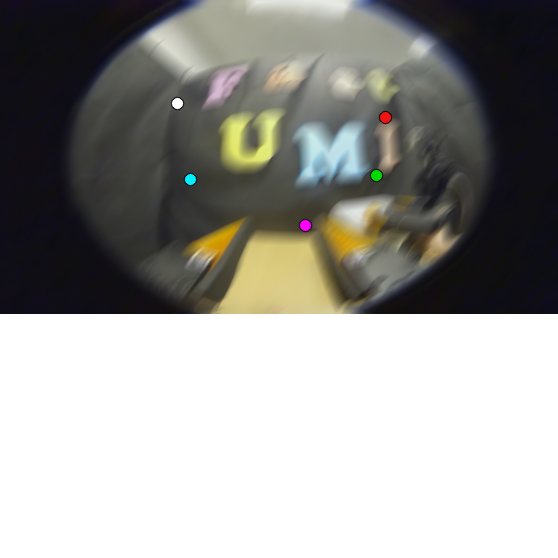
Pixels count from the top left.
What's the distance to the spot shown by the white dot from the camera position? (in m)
Around 0.869 meters
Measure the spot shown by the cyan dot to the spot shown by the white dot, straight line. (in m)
Around 0.769 meters
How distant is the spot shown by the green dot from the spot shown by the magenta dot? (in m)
Around 0.548 meters
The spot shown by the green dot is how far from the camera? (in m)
Around 0.703 meters
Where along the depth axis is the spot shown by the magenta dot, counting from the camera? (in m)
Around 0.719 meters
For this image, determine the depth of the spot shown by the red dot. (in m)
Around 0.719 meters
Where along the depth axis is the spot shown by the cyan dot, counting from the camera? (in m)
Around 0.790 meters
